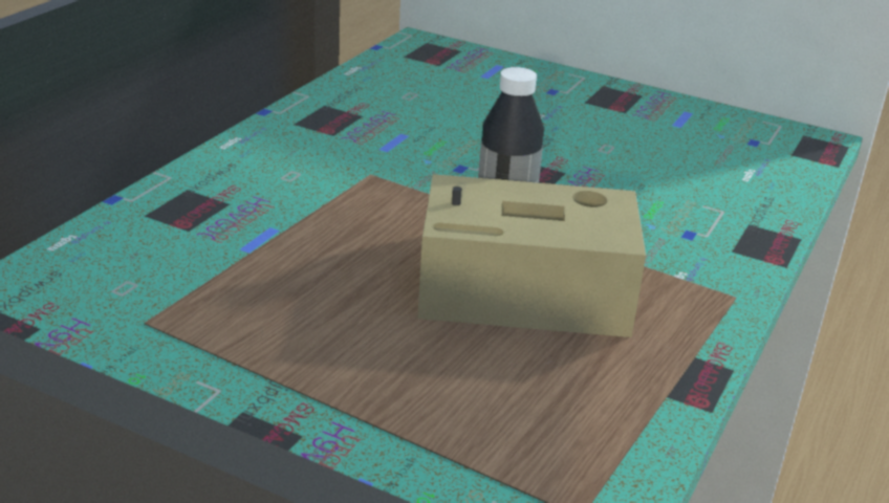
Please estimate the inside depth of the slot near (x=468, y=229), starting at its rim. Roughly 0.5 centimeters
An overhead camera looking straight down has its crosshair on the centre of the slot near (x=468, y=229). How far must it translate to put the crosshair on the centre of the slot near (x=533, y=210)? Roughly 6.5 centimeters
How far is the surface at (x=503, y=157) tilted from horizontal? Roughly 90 deg
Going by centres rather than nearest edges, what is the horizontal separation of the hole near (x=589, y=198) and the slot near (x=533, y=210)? Roughly 5.6 centimeters
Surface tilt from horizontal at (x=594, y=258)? Roughly 90 deg
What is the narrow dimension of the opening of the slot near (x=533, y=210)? Roughly 2.6 centimeters
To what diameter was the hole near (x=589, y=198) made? Roughly 2.9 centimeters
